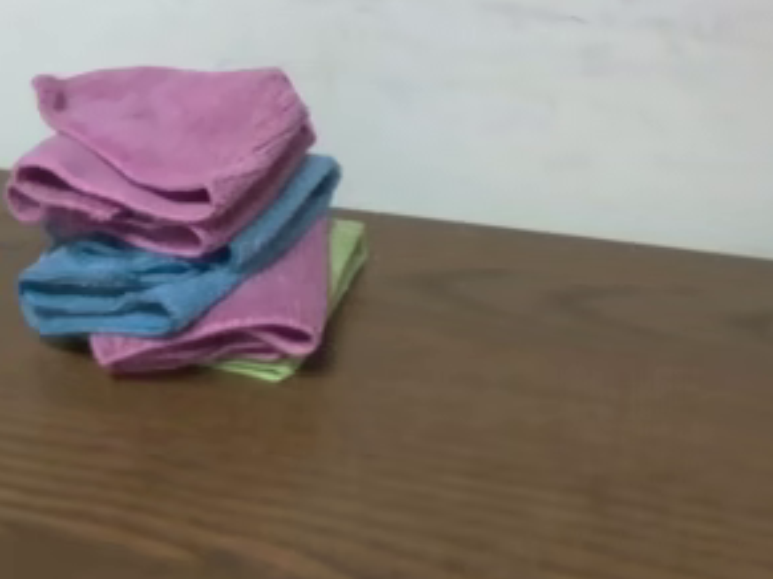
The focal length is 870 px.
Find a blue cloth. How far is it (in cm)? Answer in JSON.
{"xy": [155, 280], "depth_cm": 39.6}
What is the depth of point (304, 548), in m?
0.338
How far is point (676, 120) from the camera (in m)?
0.599
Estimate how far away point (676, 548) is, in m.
0.352
